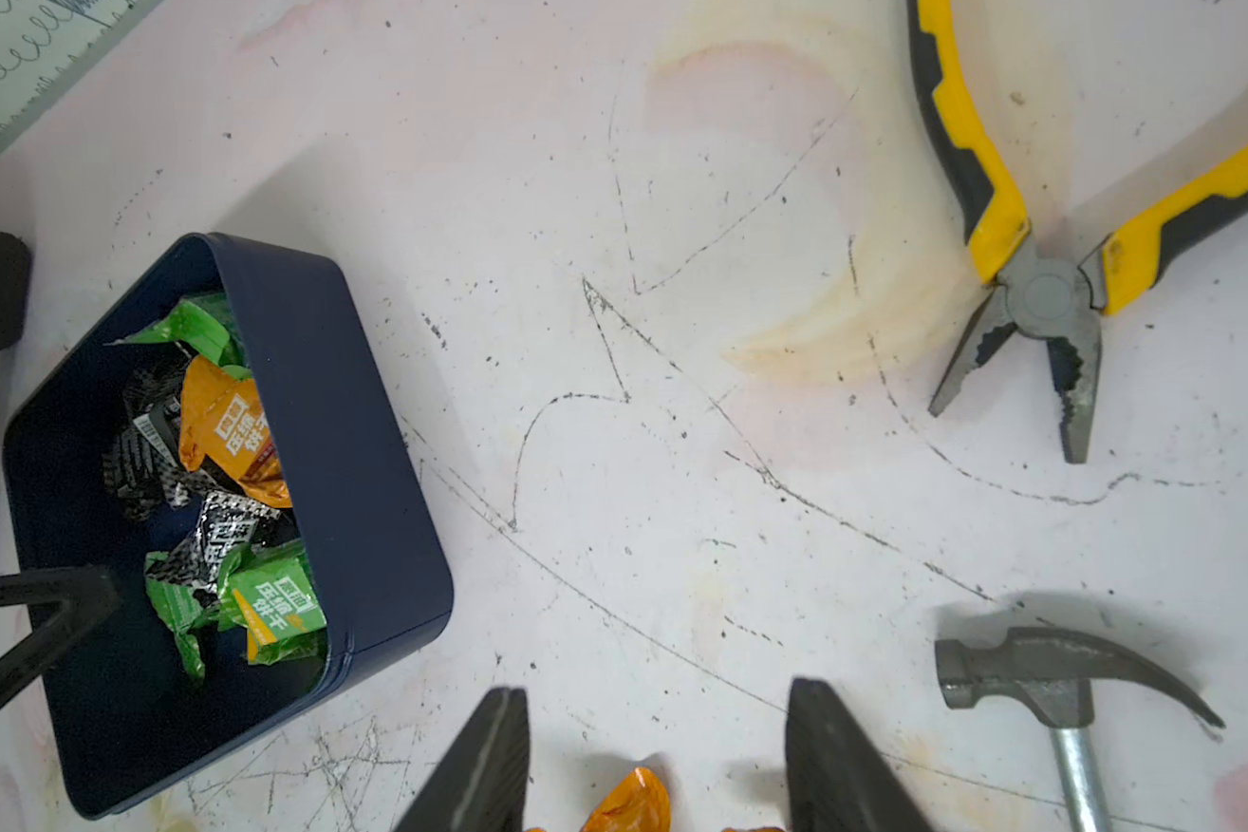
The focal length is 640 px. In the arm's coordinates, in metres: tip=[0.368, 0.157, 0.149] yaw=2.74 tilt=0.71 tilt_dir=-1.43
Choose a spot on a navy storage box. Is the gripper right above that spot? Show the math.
Navy storage box: pixel (137, 721)
Spot straight below the gripper: (811, 568)
Offset right in the image ≈ -0.316 m
Offset up in the image ≈ -0.087 m
Image right, in the arm's axes = (cos(yaw), sin(yaw)) = (cos(2.74), sin(2.74)) = (-0.920, 0.391)
Image up, in the arm's axes = (-sin(yaw), cos(yaw)) = (-0.391, -0.920)
Move = offset right · image right + offset up · image up = -0.316 · (-0.920, 0.391) + (-0.087) · (-0.391, -0.920) = (0.325, -0.044) m
Target = tip + move = (0.368, 0.157) + (0.325, -0.044) = (0.693, 0.113) m
Distance to move = √(0.325² + (-0.044)²) = 0.328 m
Lined up (within 0.02 m)? 0.328 ≥ 0.02, so no
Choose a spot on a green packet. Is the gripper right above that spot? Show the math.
Green packet: pixel (199, 322)
Spot straight below the gripper: (811, 568)
Offset right in the image ≈ -0.243 m
Offset up in the image ≈ 0.084 m
Image right, in the arm's axes = (cos(yaw), sin(yaw)) = (cos(2.74), sin(2.74)) = (-0.920, 0.391)
Image up, in the arm's axes = (-sin(yaw), cos(yaw)) = (-0.391, -0.920)
Move = offset right · image right + offset up · image up = -0.243 · (-0.920, 0.391) + 0.084 · (-0.391, -0.920) = (0.191, -0.172) m
Target = tip + move = (0.368, 0.157) + (0.191, -0.172) = (0.559, -0.015) m
Distance to move = √(0.191² + (-0.172)²) = 0.257 m
Lined up (within 0.02 m)? 0.257 ≥ 0.02, so no
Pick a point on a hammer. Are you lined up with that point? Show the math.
Hammer: pixel (1041, 666)
Spot straight below the gripper: (811, 568)
Offset right in the image ≈ 0.065 m
Offset up in the image ≈ -0.017 m
Image right, in the arm's axes = (cos(yaw), sin(yaw)) = (cos(2.74), sin(2.74)) = (-0.920, 0.391)
Image up, in the arm's axes = (-sin(yaw), cos(yaw)) = (-0.391, -0.920)
Move = offset right · image right + offset up · image up = 0.065 · (-0.920, 0.391) + (-0.017) · (-0.391, -0.920) = (-0.053, 0.041) m
Target = tip + move = (0.368, 0.157) + (-0.053, 0.041) = (0.315, 0.198) m
Distance to move = √((-0.053)² + 0.041²) = 0.067 m
Lined up (within 0.02 m)? 0.067 ≥ 0.02, so no
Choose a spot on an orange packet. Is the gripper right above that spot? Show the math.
Orange packet: pixel (225, 432)
Spot straight below the gripper: (811, 568)
Offset right in the image ≈ -0.228 m
Offset up in the image ≈ 0.041 m
Image right, in the arm's axes = (cos(yaw), sin(yaw)) = (cos(2.74), sin(2.74)) = (-0.920, 0.391)
Image up, in the arm's axes = (-sin(yaw), cos(yaw)) = (-0.391, -0.920)
Move = offset right · image right + offset up · image up = -0.228 · (-0.920, 0.391) + 0.041 · (-0.391, -0.920) = (0.194, -0.127) m
Target = tip + move = (0.368, 0.157) + (0.194, -0.127) = (0.562, 0.030) m
Distance to move = √(0.194² + (-0.127)²) = 0.232 m
Lined up (within 0.02 m)? 0.232 ≥ 0.02, so no
